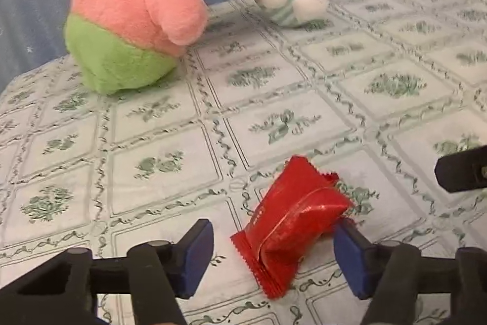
the red snack packet at 294,220, width
A rough figure will do.
The span of the red snack packet at 294,220 from edge to edge is 34 millimeters.
What's the depth to the green-patterned tablecloth at 165,166? A rough figure will do.
From the lens, the green-patterned tablecloth at 165,166 is about 267 millimeters away.
Actual length of the red snack packet at 294,220, please. A rough figure will do.
The overall length of the red snack packet at 294,220 works out to 66 millimeters.
Estimate depth: the red snack packet at 294,220. A rough figure will do.
The red snack packet at 294,220 appears at a camera distance of 175 millimeters.
